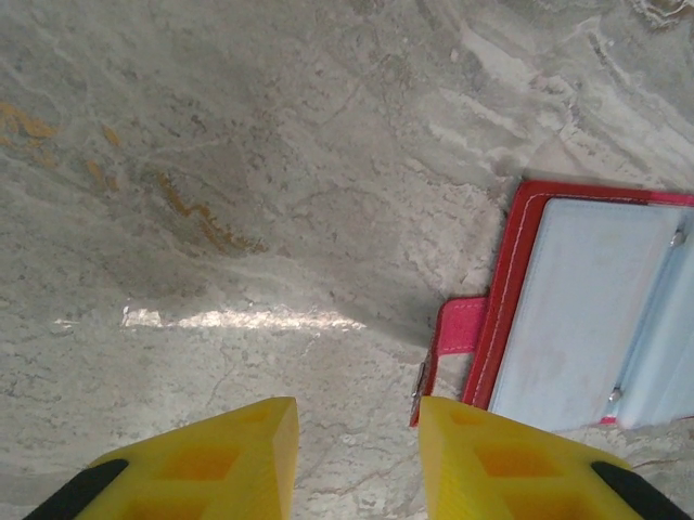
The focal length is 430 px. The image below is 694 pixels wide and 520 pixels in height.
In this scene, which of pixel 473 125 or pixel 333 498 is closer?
pixel 473 125

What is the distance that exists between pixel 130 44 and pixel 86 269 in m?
0.054

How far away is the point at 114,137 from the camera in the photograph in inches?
3.81

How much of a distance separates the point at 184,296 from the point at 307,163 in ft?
0.160

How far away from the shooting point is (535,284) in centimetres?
14.3

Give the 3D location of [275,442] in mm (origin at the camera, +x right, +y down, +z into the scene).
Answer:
(-13, 31, 72)

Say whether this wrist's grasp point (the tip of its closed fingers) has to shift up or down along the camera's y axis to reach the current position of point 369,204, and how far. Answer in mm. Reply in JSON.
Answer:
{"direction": "up", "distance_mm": 51}

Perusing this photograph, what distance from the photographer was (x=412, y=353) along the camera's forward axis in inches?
5.76

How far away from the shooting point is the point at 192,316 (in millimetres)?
118

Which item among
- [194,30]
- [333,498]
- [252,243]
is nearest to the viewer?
[194,30]

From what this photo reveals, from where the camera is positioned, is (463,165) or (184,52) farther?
(463,165)

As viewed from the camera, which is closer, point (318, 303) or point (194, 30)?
point (194, 30)

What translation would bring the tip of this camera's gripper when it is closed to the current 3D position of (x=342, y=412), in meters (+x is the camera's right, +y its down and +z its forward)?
(-0.005, 0.017, 0.053)

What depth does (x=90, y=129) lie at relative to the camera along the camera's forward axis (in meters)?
0.095

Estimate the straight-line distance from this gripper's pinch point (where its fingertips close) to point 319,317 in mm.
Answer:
43

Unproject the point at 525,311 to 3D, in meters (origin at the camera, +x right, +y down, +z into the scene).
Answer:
(0.059, 0.017, 0.145)

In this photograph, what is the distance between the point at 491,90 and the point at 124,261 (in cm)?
11.0

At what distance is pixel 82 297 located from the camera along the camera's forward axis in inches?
4.22

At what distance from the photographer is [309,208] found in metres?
0.117

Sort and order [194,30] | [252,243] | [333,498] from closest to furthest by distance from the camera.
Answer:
[194,30] < [252,243] < [333,498]

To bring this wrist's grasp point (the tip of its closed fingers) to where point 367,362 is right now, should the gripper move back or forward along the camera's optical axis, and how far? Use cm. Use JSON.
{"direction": "forward", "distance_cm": 4.8}

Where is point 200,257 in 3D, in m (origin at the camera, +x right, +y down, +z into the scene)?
(-0.040, -0.001, 0.113)

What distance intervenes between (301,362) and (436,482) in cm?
6.6

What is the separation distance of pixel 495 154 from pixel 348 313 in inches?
2.60

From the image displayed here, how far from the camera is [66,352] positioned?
11.1 cm

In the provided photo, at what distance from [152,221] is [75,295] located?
0.027 m

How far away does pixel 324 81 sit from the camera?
107mm
